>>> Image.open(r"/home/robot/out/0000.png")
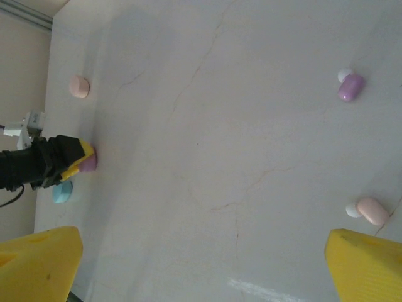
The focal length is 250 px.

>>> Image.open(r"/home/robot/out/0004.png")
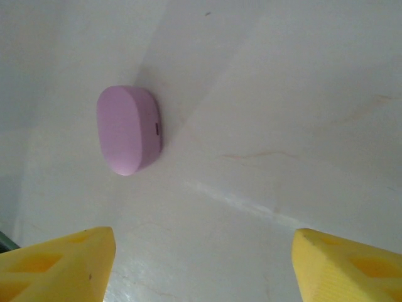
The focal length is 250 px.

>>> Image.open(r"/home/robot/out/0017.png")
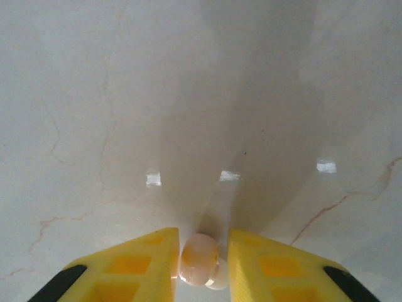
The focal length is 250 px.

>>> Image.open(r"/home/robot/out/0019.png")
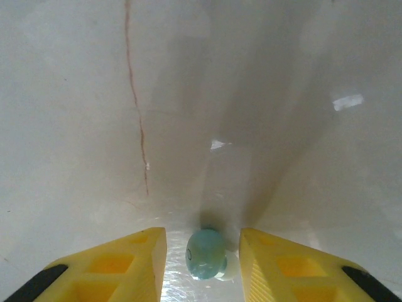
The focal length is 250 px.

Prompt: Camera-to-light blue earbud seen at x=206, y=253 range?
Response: The light blue earbud seen at x=206, y=253 lies at roughly 8.9 centimetres from the camera.

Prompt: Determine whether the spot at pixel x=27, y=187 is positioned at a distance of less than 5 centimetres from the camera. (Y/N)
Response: N

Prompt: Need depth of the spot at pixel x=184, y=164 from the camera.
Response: The camera is separated from the spot at pixel x=184, y=164 by 8.0 centimetres.

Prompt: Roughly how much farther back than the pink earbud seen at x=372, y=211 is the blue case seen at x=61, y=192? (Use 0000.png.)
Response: Taking the pink earbud seen at x=372, y=211 as the reference, the blue case seen at x=61, y=192 is farther away by 34.3 centimetres.

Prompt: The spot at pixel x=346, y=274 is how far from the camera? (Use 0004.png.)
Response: The distance from the camera to the spot at pixel x=346, y=274 comes out to 6.1 centimetres.

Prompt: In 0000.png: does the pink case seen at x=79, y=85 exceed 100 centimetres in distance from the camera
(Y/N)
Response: N

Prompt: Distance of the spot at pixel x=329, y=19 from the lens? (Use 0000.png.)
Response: The depth of the spot at pixel x=329, y=19 is 22.4 centimetres.

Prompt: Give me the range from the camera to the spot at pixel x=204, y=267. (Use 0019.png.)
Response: From the lens, the spot at pixel x=204, y=267 is about 8.9 centimetres away.

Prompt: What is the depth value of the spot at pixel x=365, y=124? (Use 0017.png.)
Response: The camera sees the spot at pixel x=365, y=124 at a depth of 6.8 centimetres.

